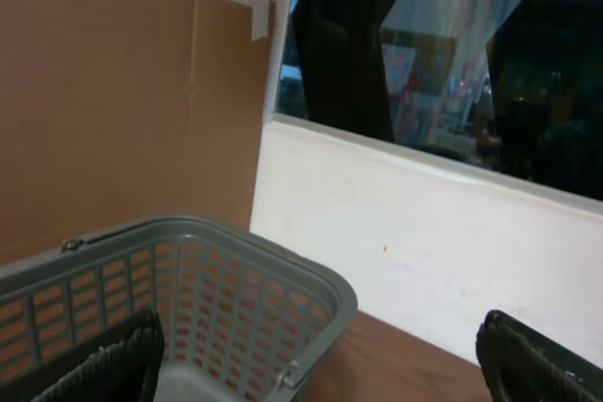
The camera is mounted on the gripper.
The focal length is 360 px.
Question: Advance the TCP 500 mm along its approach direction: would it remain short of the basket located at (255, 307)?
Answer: No.

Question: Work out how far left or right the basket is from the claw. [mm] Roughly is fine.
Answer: 84 left

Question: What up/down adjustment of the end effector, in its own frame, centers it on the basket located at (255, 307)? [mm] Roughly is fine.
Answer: 263 down

